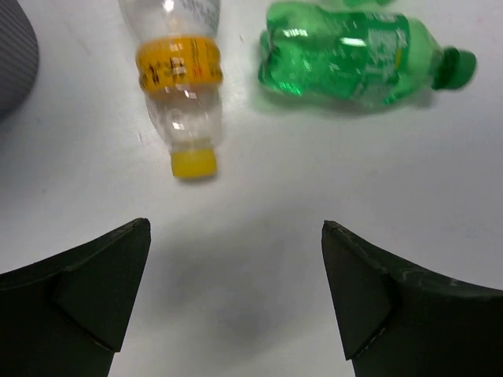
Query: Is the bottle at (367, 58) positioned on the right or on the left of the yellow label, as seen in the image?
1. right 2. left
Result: 1.
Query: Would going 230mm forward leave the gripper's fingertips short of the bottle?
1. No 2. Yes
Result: 1.
